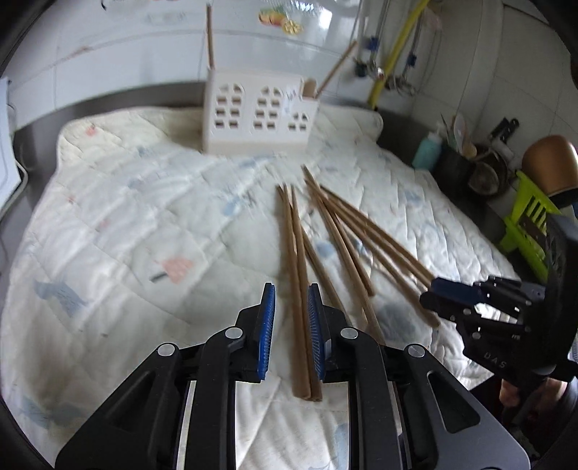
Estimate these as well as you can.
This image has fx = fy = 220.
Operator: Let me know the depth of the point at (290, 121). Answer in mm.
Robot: 337 mm
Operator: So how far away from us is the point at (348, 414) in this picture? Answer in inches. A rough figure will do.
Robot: 4 in
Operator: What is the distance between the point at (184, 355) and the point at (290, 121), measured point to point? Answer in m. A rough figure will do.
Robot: 0.36 m
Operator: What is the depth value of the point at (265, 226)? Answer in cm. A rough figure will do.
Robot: 23 cm
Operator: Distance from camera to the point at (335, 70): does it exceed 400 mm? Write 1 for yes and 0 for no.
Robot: 0
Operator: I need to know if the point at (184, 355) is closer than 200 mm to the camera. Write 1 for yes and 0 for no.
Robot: 1
